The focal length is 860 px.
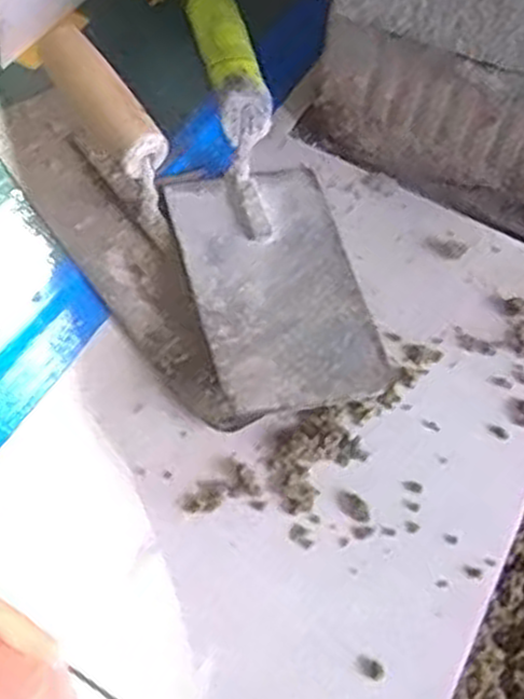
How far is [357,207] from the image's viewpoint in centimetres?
53.6

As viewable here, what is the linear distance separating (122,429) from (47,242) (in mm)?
130

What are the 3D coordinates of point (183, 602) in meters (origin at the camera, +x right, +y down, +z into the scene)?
(-0.036, 0.112, 0.416)

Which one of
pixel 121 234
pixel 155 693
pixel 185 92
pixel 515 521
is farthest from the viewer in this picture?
pixel 185 92

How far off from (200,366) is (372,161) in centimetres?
18.7

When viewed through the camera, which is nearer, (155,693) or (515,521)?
(155,693)

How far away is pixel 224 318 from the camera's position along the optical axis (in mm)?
463

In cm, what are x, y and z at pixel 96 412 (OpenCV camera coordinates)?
(-8.5, 3.1, 45.4)

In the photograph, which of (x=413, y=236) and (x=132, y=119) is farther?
(x=413, y=236)

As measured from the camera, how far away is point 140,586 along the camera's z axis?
0.417 meters

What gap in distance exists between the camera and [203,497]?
43.5 cm

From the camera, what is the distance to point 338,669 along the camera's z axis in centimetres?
40.5

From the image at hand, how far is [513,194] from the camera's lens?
1.734 ft

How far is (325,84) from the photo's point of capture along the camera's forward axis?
53.7 cm

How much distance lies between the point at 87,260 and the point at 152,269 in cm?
4.0

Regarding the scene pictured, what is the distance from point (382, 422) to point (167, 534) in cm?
12.3

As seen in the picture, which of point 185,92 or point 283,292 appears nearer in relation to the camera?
point 283,292

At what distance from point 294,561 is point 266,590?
19 millimetres

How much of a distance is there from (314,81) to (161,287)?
6.90 inches

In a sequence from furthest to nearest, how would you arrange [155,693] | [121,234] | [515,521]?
[121,234] → [515,521] → [155,693]

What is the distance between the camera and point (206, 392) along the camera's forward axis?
0.457 metres

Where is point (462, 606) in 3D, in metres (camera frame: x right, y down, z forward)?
(0.092, 0.115, 0.420)

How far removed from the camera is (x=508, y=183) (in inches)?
20.67
